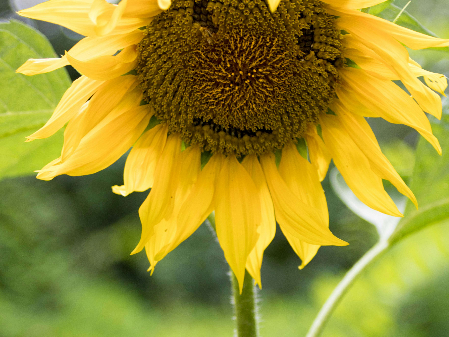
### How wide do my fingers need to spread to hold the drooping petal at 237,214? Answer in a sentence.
I'd say 1.9 cm.

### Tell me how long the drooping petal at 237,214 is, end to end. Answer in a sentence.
It's 5.7 cm long.

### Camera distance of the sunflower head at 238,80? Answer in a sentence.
The camera is 29.1 cm from the sunflower head at 238,80.

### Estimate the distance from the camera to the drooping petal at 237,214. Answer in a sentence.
The drooping petal at 237,214 sits about 29.9 cm away.

